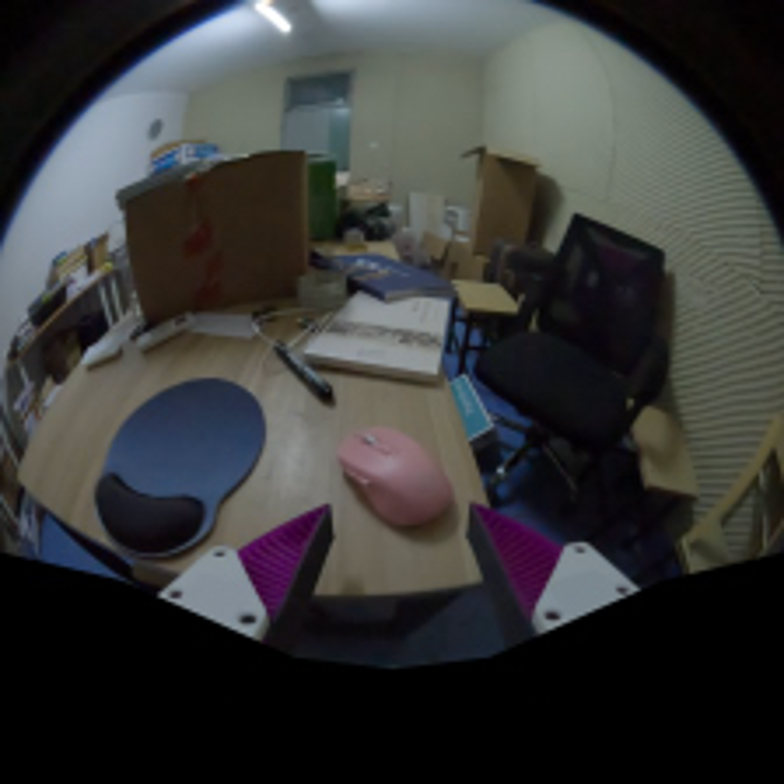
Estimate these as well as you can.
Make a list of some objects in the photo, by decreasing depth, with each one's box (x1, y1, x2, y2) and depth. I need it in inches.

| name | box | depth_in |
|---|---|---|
| cardboard box | [420, 231, 448, 266] | 100.0 |
| cardboard box | [444, 238, 490, 280] | 87.2 |
| cardboard box | [462, 147, 539, 256] | 61.7 |
| wooden stool | [452, 280, 518, 374] | 52.4 |
| blue box | [452, 374, 497, 448] | 43.8 |
| black office chair | [476, 214, 668, 500] | 38.4 |
| dark blue book | [312, 252, 455, 301] | 23.6 |
| white power strip | [136, 312, 196, 350] | 18.6 |
| cardboard box | [126, 150, 308, 326] | 18.5 |
| white book | [304, 294, 452, 382] | 16.6 |
| black pen | [273, 340, 336, 402] | 13.6 |
| dark blue mouse pad | [94, 378, 266, 556] | 9.2 |
| pink computer mouse | [340, 427, 452, 525] | 8.9 |

